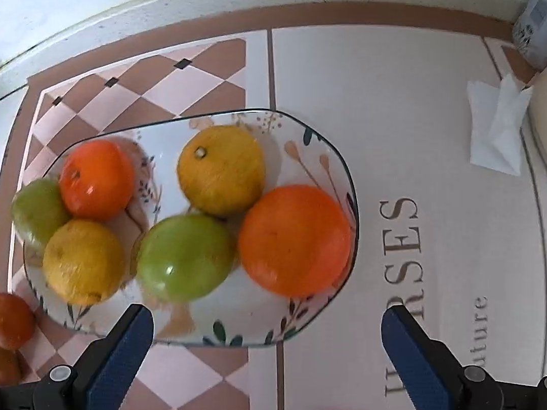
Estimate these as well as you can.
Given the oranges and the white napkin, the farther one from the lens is the white napkin.
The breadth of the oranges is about 2.5 in.
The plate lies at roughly 8.0 in from the camera.
